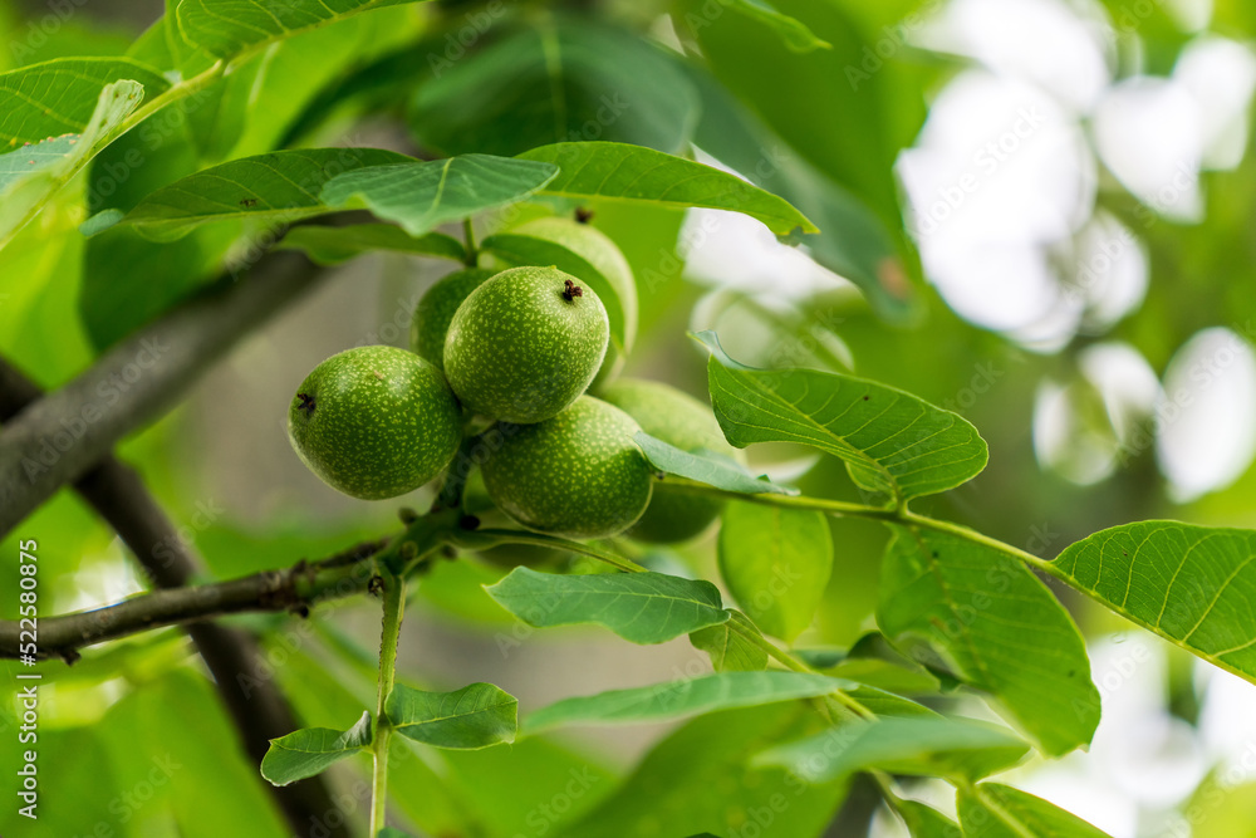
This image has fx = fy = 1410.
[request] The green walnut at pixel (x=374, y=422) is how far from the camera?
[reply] I'd say 34.1 centimetres.
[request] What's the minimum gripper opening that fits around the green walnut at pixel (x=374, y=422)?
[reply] Something like 3.7 centimetres.
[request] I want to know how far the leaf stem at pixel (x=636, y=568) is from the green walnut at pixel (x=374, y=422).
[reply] Roughly 7.2 centimetres.
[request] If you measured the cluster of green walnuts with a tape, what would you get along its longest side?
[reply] Roughly 10.4 centimetres at its longest.
